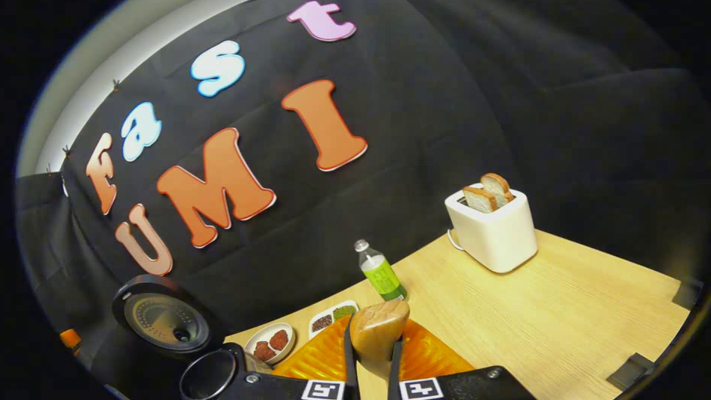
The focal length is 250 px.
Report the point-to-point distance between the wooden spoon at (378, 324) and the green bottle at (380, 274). 0.448 meters
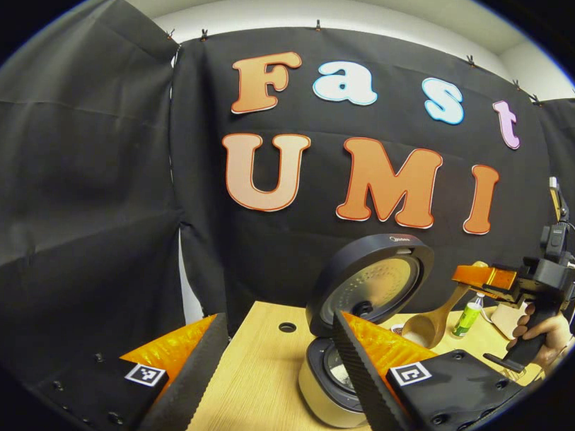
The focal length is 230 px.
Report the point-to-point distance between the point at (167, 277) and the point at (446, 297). 1.230 meters
